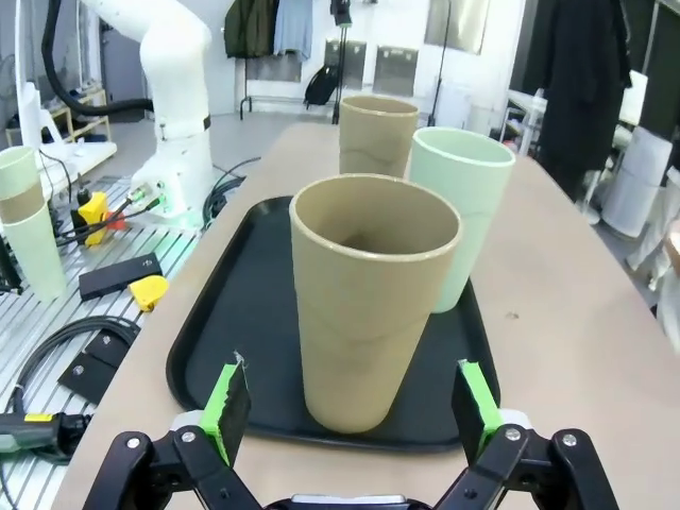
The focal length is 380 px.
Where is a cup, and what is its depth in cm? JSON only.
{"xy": [376, 238], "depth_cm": 23.8}
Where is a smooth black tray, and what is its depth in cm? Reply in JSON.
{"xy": [244, 312], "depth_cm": 34.4}
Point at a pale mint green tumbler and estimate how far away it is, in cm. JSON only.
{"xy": [461, 165], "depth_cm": 26.2}
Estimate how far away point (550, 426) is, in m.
0.266
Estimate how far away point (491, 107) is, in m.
3.719
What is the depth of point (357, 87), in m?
3.767
